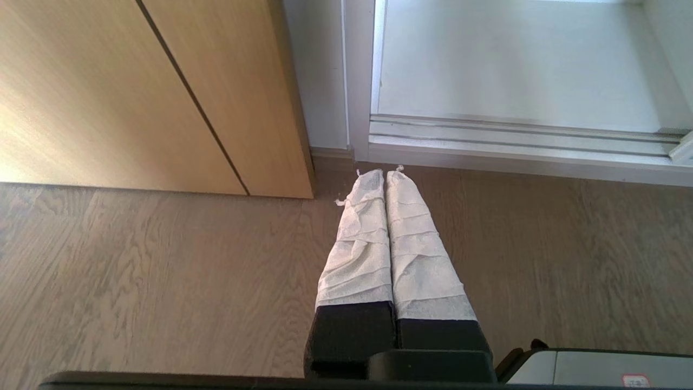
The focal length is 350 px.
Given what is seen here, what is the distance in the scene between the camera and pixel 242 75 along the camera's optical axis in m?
0.502

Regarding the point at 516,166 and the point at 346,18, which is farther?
the point at 516,166

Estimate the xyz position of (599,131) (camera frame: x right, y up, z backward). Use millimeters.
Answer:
(615, 169, -853)

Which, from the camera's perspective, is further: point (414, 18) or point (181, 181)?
point (414, 18)

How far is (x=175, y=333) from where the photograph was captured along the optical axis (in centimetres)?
71.8

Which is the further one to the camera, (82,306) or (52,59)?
(82,306)

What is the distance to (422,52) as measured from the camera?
99.4 centimetres

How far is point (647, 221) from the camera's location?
0.823 metres

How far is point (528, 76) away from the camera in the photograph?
3.076ft

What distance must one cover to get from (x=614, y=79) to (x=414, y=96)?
532 mm

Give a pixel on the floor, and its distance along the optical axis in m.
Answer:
(162,281), 0.771 m

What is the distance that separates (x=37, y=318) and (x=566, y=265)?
1.145m

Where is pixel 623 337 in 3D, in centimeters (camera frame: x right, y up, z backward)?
(55.6, -27.5, -70.3)

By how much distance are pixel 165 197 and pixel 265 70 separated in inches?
20.97

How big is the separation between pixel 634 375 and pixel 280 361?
22.12 inches

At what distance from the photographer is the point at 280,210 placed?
0.851 meters

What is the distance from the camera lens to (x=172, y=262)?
0.792 m

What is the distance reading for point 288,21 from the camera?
1.805 ft
